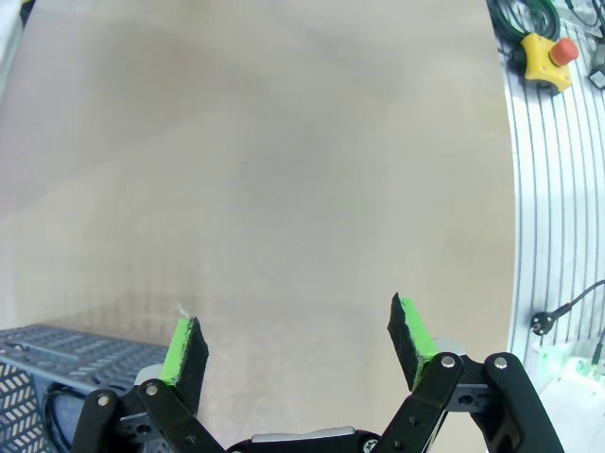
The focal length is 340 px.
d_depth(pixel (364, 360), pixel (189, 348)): 6.7 in
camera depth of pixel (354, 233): 11.2 in
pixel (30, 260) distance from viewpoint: 11.4 in
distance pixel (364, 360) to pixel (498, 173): 8.4 in
